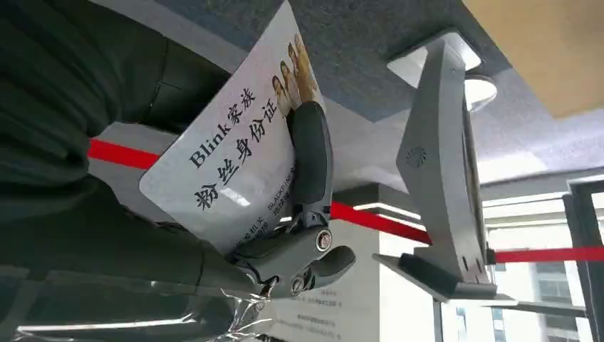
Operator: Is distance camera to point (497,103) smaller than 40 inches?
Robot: Nope.
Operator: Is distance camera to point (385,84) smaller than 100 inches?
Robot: Yep.
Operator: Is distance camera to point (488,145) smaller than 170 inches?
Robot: Yep.
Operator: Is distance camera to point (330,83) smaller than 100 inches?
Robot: Yep.
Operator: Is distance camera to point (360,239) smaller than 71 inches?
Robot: Nope.
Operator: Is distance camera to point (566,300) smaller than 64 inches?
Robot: Nope.
